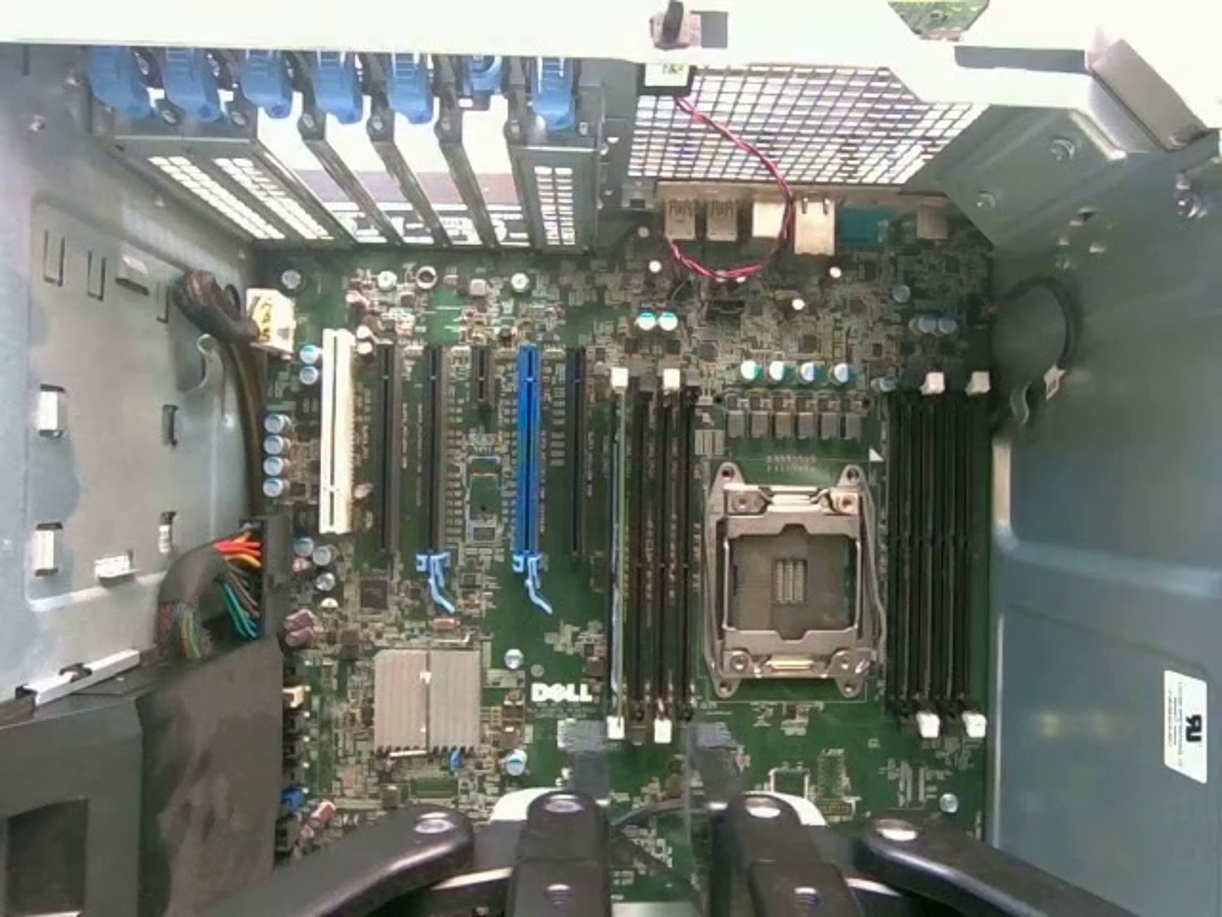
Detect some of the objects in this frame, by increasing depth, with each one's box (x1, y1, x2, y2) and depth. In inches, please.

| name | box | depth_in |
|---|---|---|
| black cable bundle | [170, 271, 265, 514] | 10.7 |
| black cable bundle | [995, 275, 1083, 373] | 11.3 |
| black cable bundle | [157, 529, 262, 659] | 11.4 |
| black cable bundle | [611, 799, 706, 915] | 13.0 |
| green motherboard | [262, 214, 989, 856] | 13.2 |
| silver CPU socket | [705, 462, 880, 697] | 13.2 |

